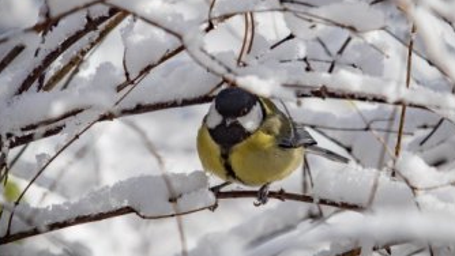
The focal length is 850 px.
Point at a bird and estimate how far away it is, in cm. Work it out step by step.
Position in the image: (252, 142)
Edge pixels: (202, 124), (346, 161)
Apparent size = √((346 − 202)² + (161 − 124)²) = 149 px
Actual size ≈ 10.2 cm
Depth = focal length × actual size ÷ apparent size = 850 × 10.2 ÷ 149 = 58.2 cm
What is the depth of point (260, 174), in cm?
58.3
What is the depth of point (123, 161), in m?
0.728
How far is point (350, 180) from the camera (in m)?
0.466
